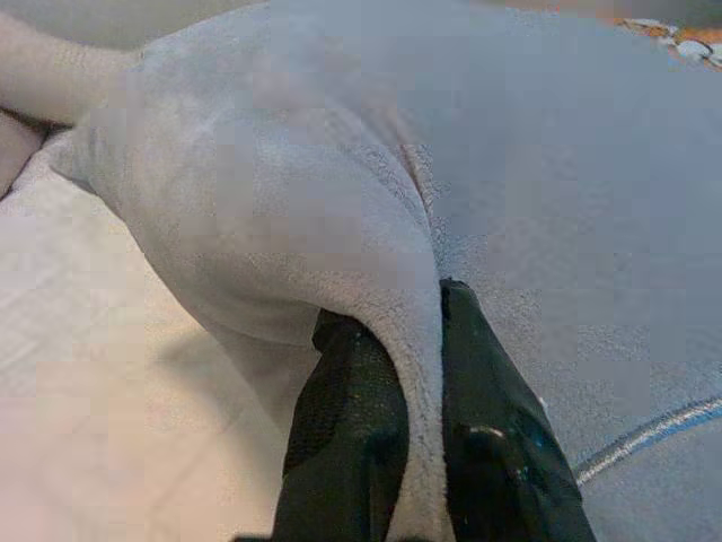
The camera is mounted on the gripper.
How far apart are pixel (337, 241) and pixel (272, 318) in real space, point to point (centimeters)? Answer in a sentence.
The direct distance between pixel (337, 241) and pixel (272, 318) works out to 3.9 centimeters.
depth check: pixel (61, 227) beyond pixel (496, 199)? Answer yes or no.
yes
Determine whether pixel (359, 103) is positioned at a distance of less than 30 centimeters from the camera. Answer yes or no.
yes
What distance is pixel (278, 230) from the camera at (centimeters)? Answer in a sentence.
Pixel (278, 230) is at a depth of 8.0 centimeters.
